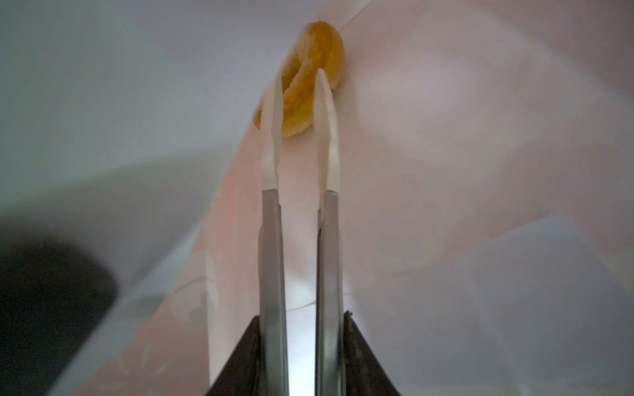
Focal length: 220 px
Work out how far the spot at pixel [528, 312] is from the camera's viewpoint. Tell me briefly. 12.8 cm.
Which has more distance from the camera: the spot at pixel [313, 49] or the spot at pixel [449, 271]? Answer in a sentence. I think the spot at pixel [313, 49].
Find the real distance, not the image one, between the spot at pixel [249, 365] and the spot at pixel [313, 49]. Tell me briefly. Straight line: 21.3 cm.
I need to know: is the spot at pixel [249, 365] over 3 cm from the camera? Yes
I'd like to know the distance between the spot at pixel [528, 312] and the spot at pixel [527, 336]. Tell me briefly. Somewhere around 1.3 cm.
